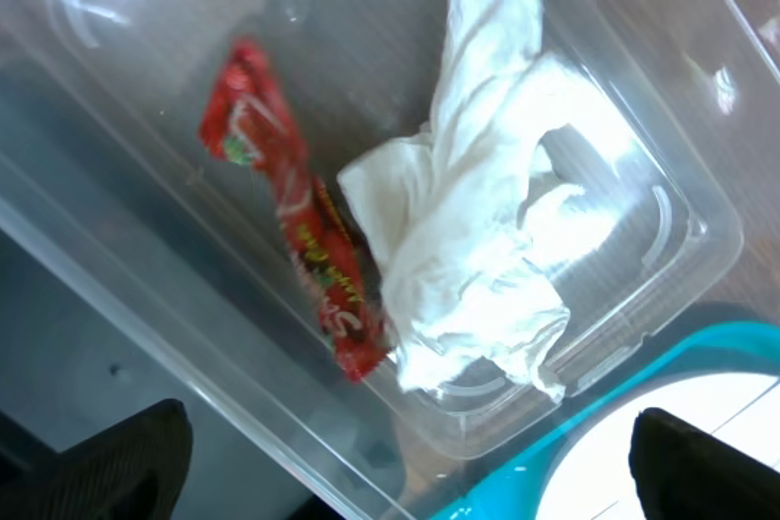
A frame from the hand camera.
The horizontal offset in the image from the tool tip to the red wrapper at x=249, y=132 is 67 millimeters to the left.
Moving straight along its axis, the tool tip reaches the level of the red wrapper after 124 millimeters.
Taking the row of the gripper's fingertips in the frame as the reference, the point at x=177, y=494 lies below it.
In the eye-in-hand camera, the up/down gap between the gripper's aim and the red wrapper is 36 millimeters up.
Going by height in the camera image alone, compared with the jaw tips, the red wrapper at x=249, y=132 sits higher.
